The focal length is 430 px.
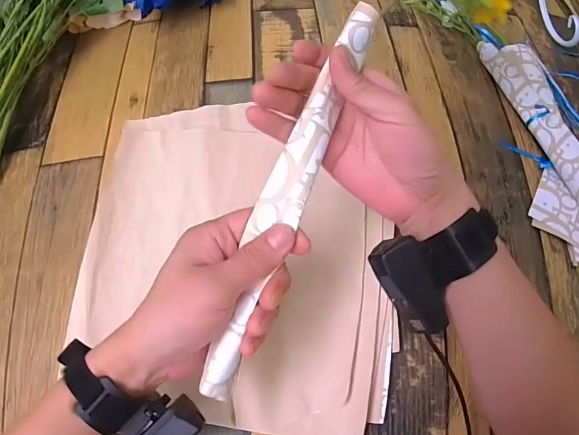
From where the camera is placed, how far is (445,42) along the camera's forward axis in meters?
0.498

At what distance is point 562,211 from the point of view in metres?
0.381

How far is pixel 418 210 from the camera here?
11.17 inches

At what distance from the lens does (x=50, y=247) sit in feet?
1.315

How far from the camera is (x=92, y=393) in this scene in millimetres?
234

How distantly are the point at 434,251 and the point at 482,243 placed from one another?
0.035m

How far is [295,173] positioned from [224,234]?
0.197 feet

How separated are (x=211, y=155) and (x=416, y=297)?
0.806 ft

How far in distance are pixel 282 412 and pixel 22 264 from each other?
1.012 ft

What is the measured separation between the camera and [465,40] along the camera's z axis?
499mm

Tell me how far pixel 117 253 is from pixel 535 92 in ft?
1.585

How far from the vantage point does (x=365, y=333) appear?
0.343 meters

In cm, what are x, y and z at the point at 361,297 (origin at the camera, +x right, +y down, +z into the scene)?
(6.2, 6.5, 35.7)

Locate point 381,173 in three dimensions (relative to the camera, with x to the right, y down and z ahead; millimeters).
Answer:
(63, -30, 289)

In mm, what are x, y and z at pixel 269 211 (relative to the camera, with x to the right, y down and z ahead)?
(-13, -4, 278)

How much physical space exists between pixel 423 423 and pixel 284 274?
0.184 meters

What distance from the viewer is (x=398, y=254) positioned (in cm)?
27.4

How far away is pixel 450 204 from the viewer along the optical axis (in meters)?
0.277
